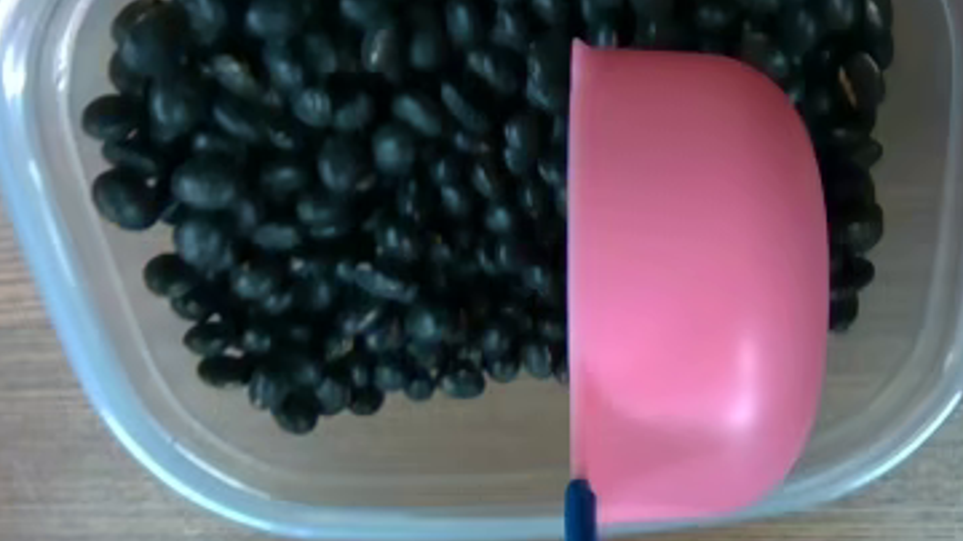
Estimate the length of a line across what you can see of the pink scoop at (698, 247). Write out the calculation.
Physical size ≈ 6.7 cm
Edge pixels: (698, 54), (698, 518)
Size in the image = 518 - 54 = 464 px
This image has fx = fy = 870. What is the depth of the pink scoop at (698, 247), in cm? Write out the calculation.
Distance = focal length × physical size / size in the image = 870 × 6.7 / 464 = 12.6 cm
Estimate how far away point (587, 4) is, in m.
0.14
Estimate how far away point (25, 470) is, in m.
0.25
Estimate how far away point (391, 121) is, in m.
0.15
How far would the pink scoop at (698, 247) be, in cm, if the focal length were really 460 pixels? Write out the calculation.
Distance = focal length × physical size / size in the image = 460 × 6.7 / 464 = 6.6 cm
